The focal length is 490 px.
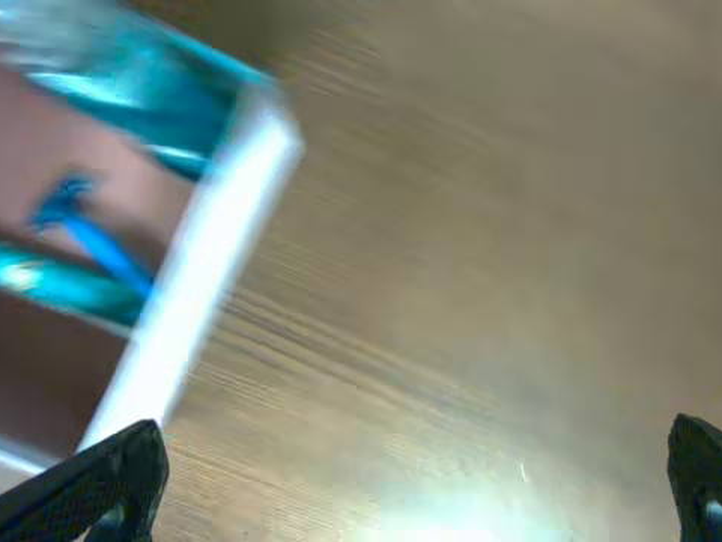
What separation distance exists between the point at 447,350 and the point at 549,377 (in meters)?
0.068

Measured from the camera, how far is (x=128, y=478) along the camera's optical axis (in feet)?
0.284

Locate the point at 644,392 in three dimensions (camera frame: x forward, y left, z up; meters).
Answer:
(0.298, -0.182, -0.078)

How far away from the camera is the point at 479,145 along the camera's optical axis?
308 millimetres

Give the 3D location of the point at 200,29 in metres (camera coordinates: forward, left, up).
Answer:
(0.312, 0.100, 0.151)

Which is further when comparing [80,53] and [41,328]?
[41,328]

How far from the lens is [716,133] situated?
1.007 feet

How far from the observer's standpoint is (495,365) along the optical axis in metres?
0.300

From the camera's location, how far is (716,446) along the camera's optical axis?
7.6 cm

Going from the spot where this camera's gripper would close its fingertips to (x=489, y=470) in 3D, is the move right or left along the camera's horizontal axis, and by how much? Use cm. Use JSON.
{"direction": "right", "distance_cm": 7.3}

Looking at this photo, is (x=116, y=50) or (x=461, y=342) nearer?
(x=116, y=50)

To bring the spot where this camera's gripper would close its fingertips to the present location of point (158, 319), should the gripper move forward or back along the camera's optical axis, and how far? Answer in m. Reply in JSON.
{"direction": "forward", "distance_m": 0.147}

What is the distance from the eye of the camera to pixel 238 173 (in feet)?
0.799

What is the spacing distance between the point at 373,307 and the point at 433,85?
148 millimetres

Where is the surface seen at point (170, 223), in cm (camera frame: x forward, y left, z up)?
(30.6, 11.4, 2.9)

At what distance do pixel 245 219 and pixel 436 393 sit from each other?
15.8cm

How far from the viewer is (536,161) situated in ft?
1.007

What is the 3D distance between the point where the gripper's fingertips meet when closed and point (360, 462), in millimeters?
220

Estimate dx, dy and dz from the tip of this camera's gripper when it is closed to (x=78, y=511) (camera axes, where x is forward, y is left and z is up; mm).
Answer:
(-20, 49, -1)

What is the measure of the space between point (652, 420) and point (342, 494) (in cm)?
20.2

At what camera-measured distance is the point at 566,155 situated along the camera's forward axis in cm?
30.7

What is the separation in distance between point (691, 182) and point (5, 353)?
44.1cm

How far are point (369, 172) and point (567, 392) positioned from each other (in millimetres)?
187

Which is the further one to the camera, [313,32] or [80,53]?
[313,32]

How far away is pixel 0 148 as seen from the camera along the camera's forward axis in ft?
1.010
